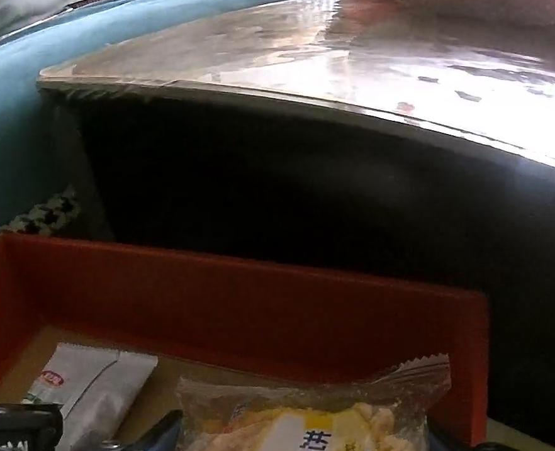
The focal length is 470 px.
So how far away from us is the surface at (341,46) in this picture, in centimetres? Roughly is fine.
24 centimetres
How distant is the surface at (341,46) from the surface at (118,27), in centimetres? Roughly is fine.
22 centimetres
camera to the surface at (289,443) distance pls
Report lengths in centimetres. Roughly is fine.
11 centimetres
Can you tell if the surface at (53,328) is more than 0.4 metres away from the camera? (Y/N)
N
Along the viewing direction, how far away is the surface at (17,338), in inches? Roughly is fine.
10 inches
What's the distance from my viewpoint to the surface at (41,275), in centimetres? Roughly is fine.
26 centimetres
